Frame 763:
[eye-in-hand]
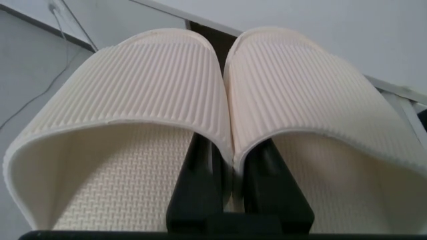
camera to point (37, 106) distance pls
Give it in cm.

110.2 cm

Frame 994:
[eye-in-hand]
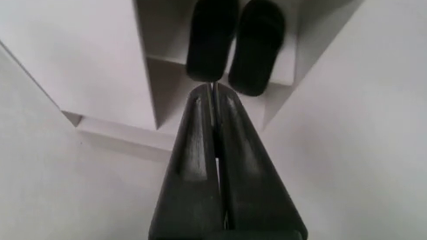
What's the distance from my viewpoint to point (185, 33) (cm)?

57.4 cm

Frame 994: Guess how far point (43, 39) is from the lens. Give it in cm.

49.8 cm

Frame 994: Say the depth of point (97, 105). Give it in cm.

70.8 cm

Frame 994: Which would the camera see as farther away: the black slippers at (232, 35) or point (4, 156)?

point (4, 156)

